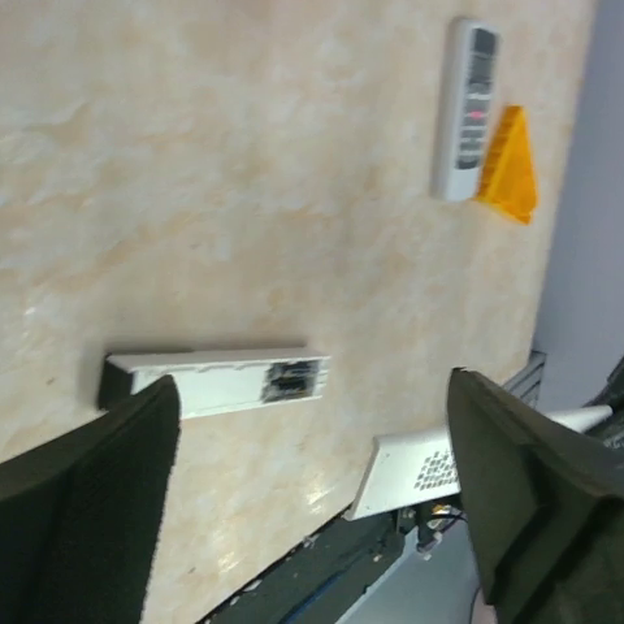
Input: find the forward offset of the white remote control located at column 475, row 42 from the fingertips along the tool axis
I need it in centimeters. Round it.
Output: 34 centimeters along the approach axis.
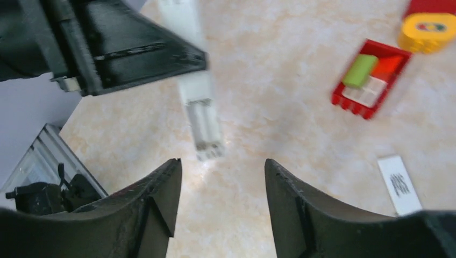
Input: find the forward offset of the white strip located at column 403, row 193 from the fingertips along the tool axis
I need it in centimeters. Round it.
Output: 5 centimeters along the approach axis.
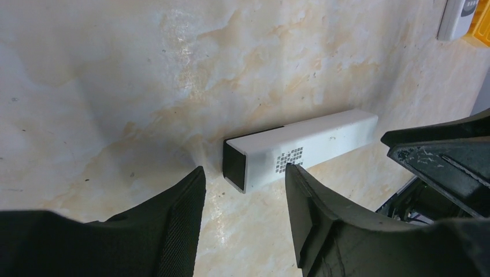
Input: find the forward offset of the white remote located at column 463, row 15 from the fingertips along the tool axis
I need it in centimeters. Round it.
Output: 21 centimeters along the approach axis.
